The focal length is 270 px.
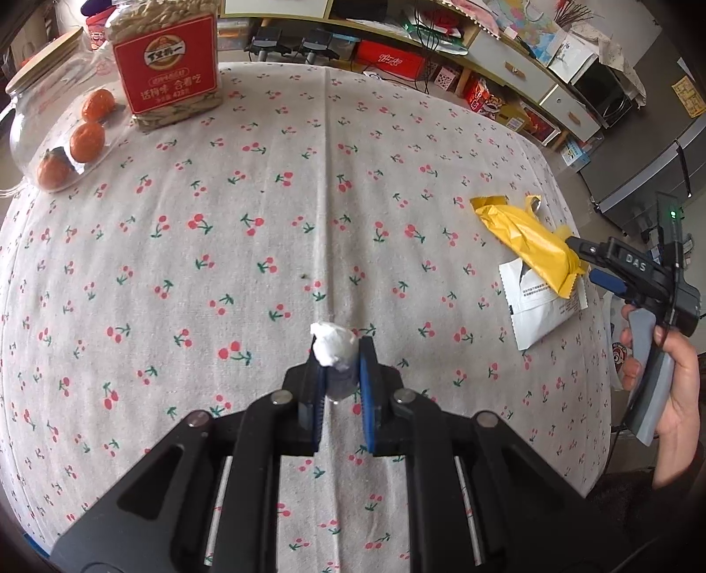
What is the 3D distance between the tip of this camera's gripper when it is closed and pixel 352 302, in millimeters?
44

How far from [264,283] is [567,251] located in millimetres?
234

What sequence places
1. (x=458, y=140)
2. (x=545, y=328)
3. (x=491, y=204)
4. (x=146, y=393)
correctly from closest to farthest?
(x=146, y=393) < (x=545, y=328) < (x=491, y=204) < (x=458, y=140)

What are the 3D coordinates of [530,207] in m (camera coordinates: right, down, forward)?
(0.190, -0.070, 0.218)

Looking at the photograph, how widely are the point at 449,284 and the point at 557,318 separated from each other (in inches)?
4.48

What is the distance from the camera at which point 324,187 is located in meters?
0.19

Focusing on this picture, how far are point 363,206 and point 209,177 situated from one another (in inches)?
4.64

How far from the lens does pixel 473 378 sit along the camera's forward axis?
17.4 centimetres

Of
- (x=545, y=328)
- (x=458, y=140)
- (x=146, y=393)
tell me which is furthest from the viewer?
(x=458, y=140)

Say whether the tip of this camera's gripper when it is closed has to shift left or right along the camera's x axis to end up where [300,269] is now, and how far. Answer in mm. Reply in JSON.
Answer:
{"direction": "left", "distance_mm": 25}

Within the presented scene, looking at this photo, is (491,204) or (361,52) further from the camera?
(361,52)

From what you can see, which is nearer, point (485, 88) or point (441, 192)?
point (441, 192)

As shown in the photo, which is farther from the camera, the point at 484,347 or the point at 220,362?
the point at 484,347

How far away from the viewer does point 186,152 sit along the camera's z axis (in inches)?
6.89

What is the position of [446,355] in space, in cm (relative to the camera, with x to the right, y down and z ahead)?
(7.4, 5.5, 17.6)

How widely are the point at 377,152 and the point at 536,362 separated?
242 mm

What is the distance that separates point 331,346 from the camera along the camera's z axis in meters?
0.10

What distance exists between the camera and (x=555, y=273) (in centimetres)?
16.0

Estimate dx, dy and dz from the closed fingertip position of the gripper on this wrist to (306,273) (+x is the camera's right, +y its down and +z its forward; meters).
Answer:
(-0.021, -0.037, 0.035)

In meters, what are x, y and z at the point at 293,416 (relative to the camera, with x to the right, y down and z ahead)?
(-0.014, 0.041, 0.071)

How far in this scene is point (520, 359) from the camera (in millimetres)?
189

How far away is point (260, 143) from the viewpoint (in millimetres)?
192

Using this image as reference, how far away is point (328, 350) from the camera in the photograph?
101 millimetres

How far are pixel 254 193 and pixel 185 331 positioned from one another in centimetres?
10.3

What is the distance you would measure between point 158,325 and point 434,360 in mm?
179

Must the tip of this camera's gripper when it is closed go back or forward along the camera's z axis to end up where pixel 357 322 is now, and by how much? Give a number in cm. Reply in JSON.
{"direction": "forward", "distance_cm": 3.6}

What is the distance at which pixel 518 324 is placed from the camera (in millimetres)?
194
